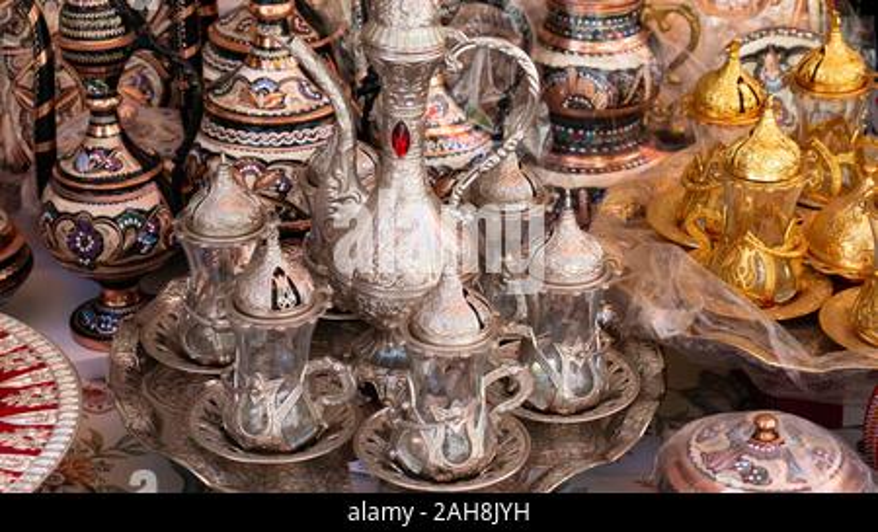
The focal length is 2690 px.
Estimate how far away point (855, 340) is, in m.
1.637
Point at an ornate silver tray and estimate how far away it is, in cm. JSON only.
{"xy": [340, 470], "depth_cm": 158.6}
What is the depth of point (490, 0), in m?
1.951
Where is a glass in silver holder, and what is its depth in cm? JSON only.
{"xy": [279, 355], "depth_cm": 157.8}
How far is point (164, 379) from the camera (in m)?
1.666
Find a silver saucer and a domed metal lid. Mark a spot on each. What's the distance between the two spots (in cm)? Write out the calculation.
Silver saucer: at (400, 478), depth ≈ 154.3 cm
Domed metal lid: at (759, 456), depth ≈ 149.3 cm
Gap in the image plane ≈ 20.1 cm
Depth gap = 154.3 − 149.3 = 5.0 cm
Total distance = √(gap in the image plane² + depth gap²) = √(20.1² + 5.0²) = 20.7 cm
